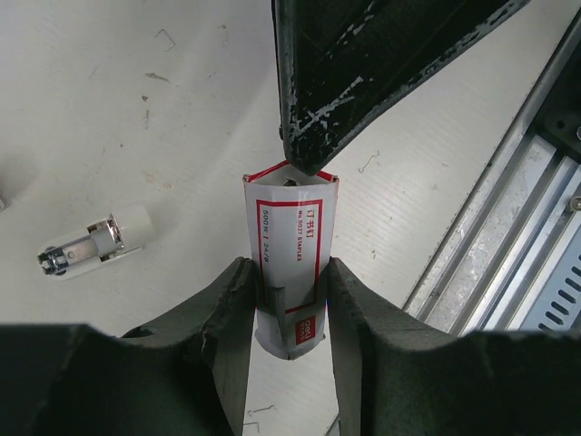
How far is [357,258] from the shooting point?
0.258 meters

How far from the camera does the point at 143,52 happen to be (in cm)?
23.7

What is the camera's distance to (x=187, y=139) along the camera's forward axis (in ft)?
0.794

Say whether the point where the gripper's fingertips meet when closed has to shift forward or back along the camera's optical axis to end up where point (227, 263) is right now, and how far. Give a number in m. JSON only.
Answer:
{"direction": "forward", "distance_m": 0.099}

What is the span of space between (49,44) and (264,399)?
0.281 m

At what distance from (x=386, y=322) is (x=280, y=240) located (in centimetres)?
5.3

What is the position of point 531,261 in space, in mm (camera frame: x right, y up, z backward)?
(189, -31, -277)

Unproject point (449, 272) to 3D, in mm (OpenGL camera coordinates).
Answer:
(121, -39, -270)

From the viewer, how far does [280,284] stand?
5.08 inches

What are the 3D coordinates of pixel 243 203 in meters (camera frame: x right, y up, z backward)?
(-0.033, 0.013, -0.248)

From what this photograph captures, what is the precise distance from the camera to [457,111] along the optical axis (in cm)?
26.2

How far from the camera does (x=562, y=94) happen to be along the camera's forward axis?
0.877 feet

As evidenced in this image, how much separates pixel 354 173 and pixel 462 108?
9.6cm

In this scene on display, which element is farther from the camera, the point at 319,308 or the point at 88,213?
the point at 88,213

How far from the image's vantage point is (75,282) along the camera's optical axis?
9.36 inches

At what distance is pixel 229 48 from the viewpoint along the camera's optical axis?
24.3cm

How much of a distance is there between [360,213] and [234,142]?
102mm

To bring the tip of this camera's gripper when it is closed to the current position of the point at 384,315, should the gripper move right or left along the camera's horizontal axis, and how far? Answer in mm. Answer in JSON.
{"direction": "right", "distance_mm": 22}

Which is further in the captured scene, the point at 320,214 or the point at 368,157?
the point at 368,157

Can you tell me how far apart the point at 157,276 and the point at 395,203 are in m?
0.176

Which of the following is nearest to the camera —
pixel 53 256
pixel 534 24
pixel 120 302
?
pixel 53 256

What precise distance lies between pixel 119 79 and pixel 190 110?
0.050m

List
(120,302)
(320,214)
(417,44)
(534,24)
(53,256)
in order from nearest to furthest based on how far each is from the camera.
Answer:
(417,44)
(320,214)
(53,256)
(120,302)
(534,24)

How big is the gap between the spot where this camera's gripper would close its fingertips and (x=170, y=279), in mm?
128

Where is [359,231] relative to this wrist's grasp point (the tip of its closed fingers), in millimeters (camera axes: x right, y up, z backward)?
(50, 11, -108)

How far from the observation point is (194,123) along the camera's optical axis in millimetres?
242
